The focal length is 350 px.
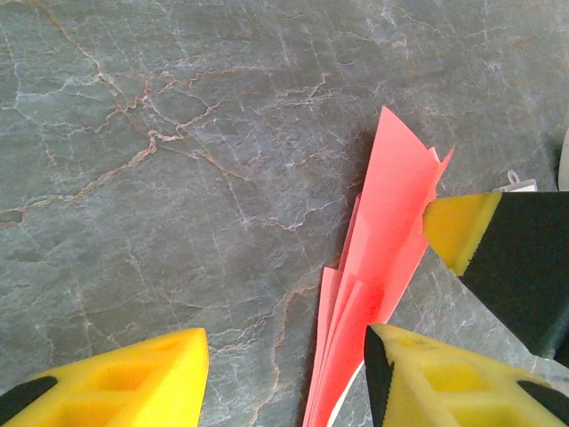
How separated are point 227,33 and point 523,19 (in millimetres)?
358

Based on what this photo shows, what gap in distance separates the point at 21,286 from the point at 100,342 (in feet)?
0.10

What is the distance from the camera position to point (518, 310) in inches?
4.66

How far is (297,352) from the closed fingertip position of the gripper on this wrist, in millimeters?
80

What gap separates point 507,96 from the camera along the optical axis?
0.32m

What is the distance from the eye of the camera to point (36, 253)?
11.8cm

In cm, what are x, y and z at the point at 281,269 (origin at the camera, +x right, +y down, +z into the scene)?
(0.1, 2.6, 16.8)

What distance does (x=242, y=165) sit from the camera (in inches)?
6.47

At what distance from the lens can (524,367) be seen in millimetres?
274

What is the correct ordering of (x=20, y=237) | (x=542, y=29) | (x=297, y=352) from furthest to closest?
1. (x=542, y=29)
2. (x=297, y=352)
3. (x=20, y=237)

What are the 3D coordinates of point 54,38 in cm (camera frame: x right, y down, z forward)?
(-8.4, -6.6, 12.9)

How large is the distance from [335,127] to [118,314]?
0.473ft

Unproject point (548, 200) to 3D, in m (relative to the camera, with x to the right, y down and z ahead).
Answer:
(0.090, -0.005, 0.116)

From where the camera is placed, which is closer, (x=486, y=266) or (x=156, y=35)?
(x=486, y=266)

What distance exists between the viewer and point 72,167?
5.00 inches

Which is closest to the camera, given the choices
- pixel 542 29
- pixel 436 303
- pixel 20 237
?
pixel 20 237

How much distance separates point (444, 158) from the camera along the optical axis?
25.1 cm

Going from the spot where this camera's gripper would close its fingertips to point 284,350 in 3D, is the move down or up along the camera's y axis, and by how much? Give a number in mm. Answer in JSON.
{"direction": "down", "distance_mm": 29}

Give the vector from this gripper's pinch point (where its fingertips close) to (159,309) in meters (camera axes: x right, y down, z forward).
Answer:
(-0.048, 0.002, 0.043)

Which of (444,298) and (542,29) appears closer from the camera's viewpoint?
(444,298)

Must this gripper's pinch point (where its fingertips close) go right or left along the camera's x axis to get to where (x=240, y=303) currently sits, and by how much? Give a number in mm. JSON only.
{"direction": "left", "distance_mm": 19}

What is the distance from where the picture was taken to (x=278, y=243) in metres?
0.17

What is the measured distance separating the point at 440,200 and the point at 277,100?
0.09 metres

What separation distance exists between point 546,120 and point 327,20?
29.2 centimetres

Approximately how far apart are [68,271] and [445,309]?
0.22 meters

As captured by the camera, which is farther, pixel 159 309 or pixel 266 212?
pixel 266 212

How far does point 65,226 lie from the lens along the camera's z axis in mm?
123
